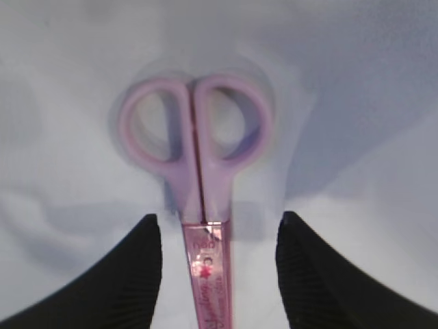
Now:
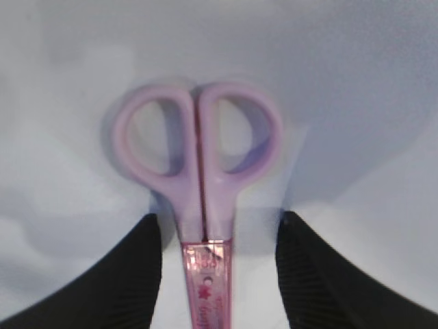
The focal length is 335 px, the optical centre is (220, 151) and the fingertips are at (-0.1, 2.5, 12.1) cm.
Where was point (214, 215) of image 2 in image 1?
[211, 198]
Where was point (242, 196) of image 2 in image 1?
[237, 180]
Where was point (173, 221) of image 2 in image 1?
[174, 203]
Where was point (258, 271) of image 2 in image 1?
[256, 255]
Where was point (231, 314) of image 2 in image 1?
[232, 301]
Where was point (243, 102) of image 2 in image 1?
[234, 93]
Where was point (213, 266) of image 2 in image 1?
[212, 246]
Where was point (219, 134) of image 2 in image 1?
[214, 123]
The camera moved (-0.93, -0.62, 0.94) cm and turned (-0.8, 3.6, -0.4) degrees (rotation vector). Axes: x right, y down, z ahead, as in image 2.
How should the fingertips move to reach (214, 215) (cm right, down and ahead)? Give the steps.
Match in image 1: (211, 198)
Lens distortion: small
Corrected for the turn = (211, 198) rotated by (0.8, -3.6, 0.4) degrees = (190, 193)
Parallax in x = 190 − 214 = -24 px
Pixels from centre = 190 − 220 = -30 px
Depth = (focal length × move right − pixels from centre × move ahead) ÷ parallax = (335 × (-0.93) − (-30) × 0.94) ÷ (-24) = (-311.55 − (-28.2)) ÷ (-24) = -283.35 ÷ (-24) = 11.8 cm
Right of the camera = (x − centre x) × depth ÷ focal length = (214 − 220) × 11.8 ÷ 335 = -0.2 cm
Down from the camera = (y − centre y) × depth ÷ focal length = (215 − 151) × 11.8 ÷ 335 = 2.3 cm
Offset = (right, down, depth) − fingertips = (-0.2, 2.3, 11.8) − (-0.1, 2.5, 12.1) = (-0.1, -0.2, -0.3) cm
Would the fingertips close on that exact spot? yes
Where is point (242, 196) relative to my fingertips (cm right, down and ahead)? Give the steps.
Match in image 1: (237, 180)
Lens distortion: small
Corrected for the turn = (237, 180) rotated by (0.8, -3.6, 0.4) degrees = (216, 175)
Parallax in x = 216 − 242 = -26 px
Pixels from centre = 216 − 220 = -4 px
Depth = (focal length × move right − pixels from centre × move ahead) ÷ parallax = (335 × (-0.93) − (-4) × 0.94) ÷ (-26) = (-311.55 − (-3.76)) ÷ (-26) = -307.79 ÷ (-26) = 11.8 cm
Right of the camera = (x − centre x) × depth ÷ focal length = (242 − 220) × 11.8 ÷ 335 = 0.8 cm
Down from the camera = (y − centre y) × depth ÷ focal length = (196 − 151) × 11.8 ÷ 335 = 1.6 cm
Offset = (right, down, depth) − fingertips = (0.8, 1.6, 11.8) − (-0.1, 2.5, 12.1) = (0.9, -0.9, -0.3) cm
Would the fingertips close on that exact spot? maybe
